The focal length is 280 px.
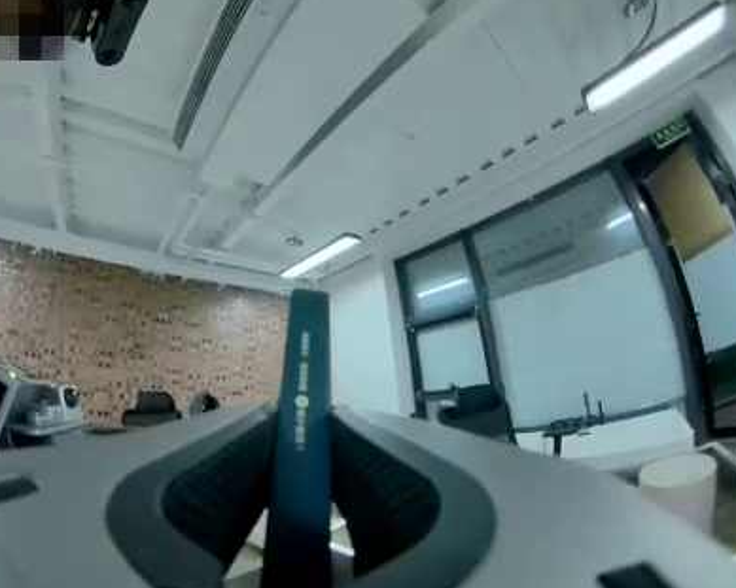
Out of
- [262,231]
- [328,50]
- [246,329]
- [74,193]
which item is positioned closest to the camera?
[328,50]

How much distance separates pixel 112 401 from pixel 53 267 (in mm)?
1812

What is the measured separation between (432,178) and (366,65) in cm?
167.9

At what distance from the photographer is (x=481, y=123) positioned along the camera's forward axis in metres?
2.109

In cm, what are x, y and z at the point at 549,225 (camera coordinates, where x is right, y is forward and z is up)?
(180.2, 264.1, 61.7)

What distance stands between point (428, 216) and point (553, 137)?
1468 millimetres

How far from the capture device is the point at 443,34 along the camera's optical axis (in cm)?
119.7

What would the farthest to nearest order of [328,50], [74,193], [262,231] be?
1. [262,231]
2. [74,193]
3. [328,50]

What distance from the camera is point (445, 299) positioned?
3.351m

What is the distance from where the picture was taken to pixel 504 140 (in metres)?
2.337

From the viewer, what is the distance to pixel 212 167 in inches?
64.29

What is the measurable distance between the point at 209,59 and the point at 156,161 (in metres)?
1.252

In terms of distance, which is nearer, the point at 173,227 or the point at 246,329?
the point at 173,227

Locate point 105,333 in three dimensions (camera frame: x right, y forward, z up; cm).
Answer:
(-305.1, 252.5, -57.0)

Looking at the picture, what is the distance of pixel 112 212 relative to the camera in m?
2.212

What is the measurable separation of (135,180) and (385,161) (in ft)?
7.527

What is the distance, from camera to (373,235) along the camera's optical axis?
3.618 metres

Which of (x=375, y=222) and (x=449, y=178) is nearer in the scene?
(x=449, y=178)

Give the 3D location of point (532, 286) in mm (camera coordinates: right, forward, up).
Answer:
(1618, 2738, 47)

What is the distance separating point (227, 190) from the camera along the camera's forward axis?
2357 millimetres

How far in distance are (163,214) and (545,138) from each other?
387.8cm

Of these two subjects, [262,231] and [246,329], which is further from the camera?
[246,329]

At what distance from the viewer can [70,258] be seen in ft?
7.641
